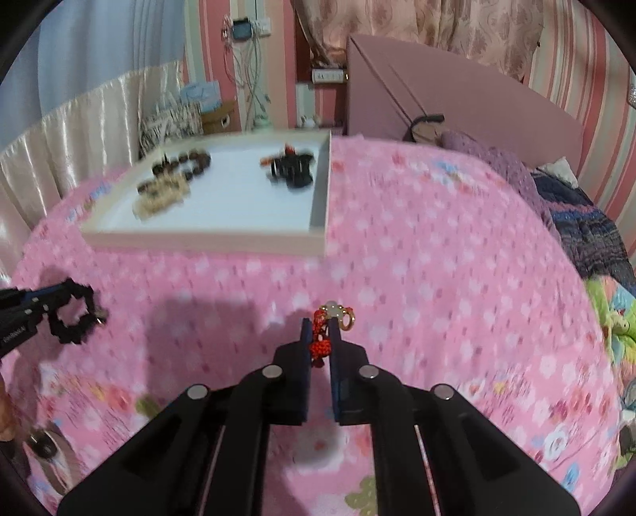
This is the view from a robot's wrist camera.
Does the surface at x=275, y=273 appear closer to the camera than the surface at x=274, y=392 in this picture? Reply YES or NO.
NO

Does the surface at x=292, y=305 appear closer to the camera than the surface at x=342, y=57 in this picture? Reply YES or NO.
YES

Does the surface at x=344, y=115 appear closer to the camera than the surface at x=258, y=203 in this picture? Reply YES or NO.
NO

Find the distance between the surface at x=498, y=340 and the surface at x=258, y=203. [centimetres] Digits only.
29

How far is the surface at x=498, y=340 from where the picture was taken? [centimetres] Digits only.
16

